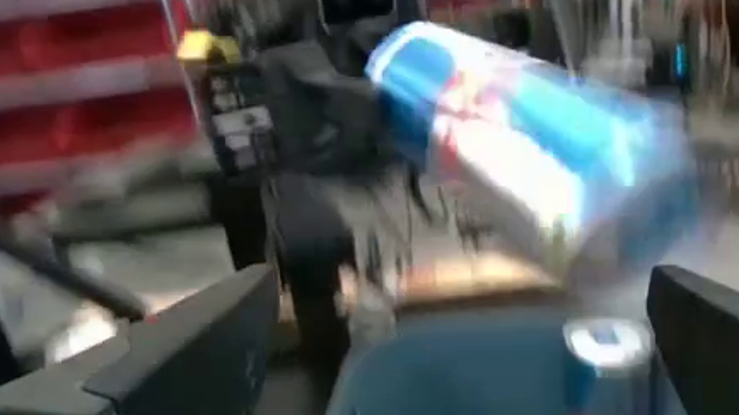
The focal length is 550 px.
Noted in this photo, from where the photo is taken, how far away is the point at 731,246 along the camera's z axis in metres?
2.221

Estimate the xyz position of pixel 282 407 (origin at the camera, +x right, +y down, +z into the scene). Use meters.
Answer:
(-0.082, 0.192, 0.541)

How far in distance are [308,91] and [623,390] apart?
25.2cm

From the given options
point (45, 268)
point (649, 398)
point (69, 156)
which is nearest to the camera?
point (649, 398)

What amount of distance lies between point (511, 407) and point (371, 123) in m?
0.284

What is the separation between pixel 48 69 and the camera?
6.921 ft

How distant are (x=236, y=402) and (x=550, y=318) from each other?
35.0 centimetres

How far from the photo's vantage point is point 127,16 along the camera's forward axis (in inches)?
81.31

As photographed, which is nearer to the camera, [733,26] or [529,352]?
[529,352]

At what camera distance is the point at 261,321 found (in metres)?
0.098

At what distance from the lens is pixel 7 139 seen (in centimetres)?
218.6

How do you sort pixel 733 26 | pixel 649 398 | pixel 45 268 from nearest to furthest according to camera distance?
1. pixel 649 398
2. pixel 45 268
3. pixel 733 26

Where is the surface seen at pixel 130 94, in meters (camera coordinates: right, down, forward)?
(-0.901, -0.429, 2.152)

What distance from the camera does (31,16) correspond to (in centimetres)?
205.6

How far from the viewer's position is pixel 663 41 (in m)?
3.737

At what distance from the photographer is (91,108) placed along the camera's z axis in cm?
216.1

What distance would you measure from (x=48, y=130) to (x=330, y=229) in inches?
79.50

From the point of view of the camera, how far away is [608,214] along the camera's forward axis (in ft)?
0.551

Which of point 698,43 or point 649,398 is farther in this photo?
point 698,43

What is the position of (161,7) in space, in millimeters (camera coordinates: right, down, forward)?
(-756, -731, 2056)

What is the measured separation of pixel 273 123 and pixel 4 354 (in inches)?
20.70

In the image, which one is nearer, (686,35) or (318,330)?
(318,330)

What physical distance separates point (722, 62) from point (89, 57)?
401.6 cm
